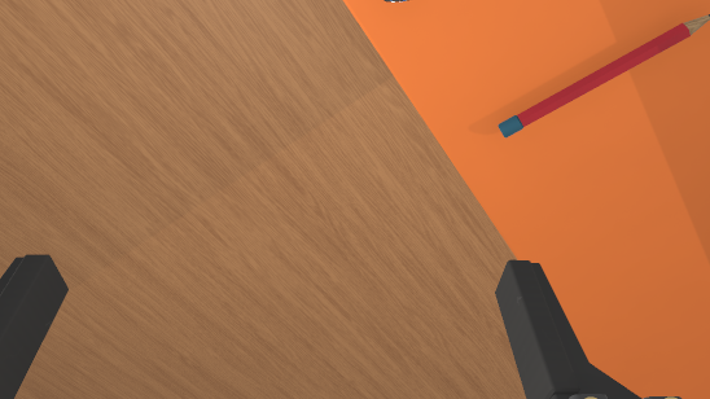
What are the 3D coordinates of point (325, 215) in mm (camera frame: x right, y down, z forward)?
(-80, 44, 1314)

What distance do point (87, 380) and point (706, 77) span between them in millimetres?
1934

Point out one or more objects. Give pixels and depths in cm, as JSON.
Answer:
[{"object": "pencil", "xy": [603, 75], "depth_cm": 30.2}]

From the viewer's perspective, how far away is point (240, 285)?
145.0cm

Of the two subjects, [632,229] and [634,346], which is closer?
[632,229]

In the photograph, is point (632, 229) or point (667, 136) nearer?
point (667, 136)

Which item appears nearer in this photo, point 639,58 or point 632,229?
point 639,58

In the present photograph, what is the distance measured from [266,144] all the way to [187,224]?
345mm

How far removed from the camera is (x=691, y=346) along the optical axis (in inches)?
17.61

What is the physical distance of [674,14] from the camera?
292 millimetres

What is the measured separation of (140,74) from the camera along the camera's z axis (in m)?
1.106

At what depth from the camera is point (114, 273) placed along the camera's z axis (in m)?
1.428

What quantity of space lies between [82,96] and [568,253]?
3.748ft

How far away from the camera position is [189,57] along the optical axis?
3.559 ft

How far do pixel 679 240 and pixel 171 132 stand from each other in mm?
1087

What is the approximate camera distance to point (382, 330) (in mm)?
1549

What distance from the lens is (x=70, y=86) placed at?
3.679 feet

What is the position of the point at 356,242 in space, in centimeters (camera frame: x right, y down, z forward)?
(0.5, 12.2, 136.2)
